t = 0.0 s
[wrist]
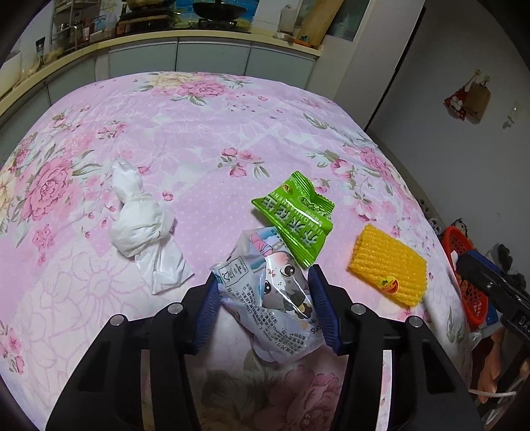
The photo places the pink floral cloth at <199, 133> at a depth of 200 mm.
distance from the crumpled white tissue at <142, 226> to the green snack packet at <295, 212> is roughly 98 mm
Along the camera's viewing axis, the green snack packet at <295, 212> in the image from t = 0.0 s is 136 mm out.
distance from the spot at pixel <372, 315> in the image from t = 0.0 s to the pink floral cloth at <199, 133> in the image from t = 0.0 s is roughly 220 mm
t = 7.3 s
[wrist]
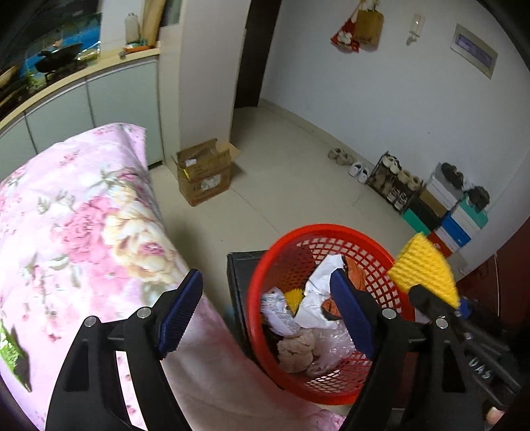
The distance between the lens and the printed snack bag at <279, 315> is 227 mm.
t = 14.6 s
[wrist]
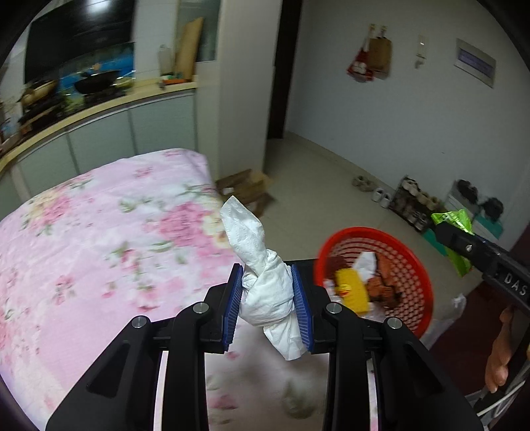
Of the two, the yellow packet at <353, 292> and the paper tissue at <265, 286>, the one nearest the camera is the paper tissue.
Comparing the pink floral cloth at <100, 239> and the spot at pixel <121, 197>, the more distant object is the spot at pixel <121, 197>.
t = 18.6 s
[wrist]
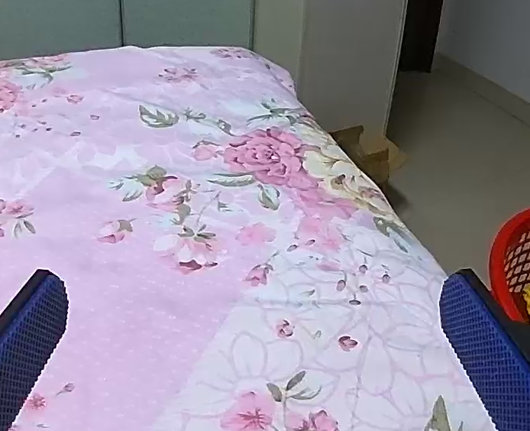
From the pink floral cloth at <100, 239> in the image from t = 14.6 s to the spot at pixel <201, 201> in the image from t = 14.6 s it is 166 mm.
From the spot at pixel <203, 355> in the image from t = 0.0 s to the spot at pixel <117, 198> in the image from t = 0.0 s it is 130 mm.
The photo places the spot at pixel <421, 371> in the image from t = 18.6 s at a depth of 214 mm.
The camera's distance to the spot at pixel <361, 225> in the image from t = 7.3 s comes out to 1213 mm.
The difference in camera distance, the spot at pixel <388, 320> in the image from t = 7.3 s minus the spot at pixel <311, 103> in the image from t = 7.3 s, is -1678 mm.
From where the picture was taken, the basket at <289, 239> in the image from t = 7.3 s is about 217 mm away.
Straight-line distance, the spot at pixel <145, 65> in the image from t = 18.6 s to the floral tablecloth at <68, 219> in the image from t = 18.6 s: 263 mm.
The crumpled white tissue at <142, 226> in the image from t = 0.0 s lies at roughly 105 mm from the camera.
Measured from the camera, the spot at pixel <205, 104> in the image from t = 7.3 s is 833 mm away.
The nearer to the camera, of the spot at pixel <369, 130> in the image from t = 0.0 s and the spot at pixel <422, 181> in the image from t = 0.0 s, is the spot at pixel <422, 181> in the image from t = 0.0 s.
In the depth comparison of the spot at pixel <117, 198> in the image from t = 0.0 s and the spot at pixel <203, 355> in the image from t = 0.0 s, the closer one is the spot at pixel <203, 355> in the image from t = 0.0 s.
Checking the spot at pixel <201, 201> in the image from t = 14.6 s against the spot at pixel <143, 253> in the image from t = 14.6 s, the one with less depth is the spot at pixel <143, 253> in the image from t = 14.6 s.
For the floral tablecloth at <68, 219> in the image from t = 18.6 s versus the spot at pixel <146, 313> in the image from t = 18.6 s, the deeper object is the floral tablecloth at <68, 219> in the image from t = 18.6 s.
